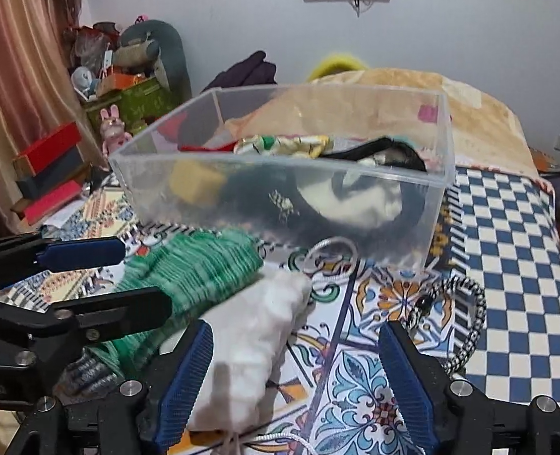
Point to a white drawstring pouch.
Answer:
(252, 350)

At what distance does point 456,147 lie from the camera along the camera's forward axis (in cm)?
53.7

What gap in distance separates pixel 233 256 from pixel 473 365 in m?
0.15

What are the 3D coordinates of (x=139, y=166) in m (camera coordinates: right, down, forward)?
(-0.111, -0.049, 0.226)

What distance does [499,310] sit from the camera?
0.15 m

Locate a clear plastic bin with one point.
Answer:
[434,219]

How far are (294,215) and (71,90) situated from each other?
6.497ft

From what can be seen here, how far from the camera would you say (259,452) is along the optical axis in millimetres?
119

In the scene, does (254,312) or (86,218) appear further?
(86,218)

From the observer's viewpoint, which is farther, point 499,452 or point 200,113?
point 200,113

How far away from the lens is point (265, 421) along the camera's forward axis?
13.2cm

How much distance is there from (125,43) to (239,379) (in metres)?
2.10

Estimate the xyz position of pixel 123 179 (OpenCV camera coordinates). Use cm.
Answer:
(-13.8, -4.4, 24.8)

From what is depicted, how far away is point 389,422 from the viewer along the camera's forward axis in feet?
0.40

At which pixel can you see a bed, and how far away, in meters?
(519,279), 0.163 meters

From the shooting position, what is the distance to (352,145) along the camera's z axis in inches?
12.38

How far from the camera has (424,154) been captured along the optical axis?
0.927 ft

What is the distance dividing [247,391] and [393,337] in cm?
6.8

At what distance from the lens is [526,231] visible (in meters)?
0.19

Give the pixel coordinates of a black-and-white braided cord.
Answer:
(469, 320)

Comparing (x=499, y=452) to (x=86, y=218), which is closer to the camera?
(x=499, y=452)
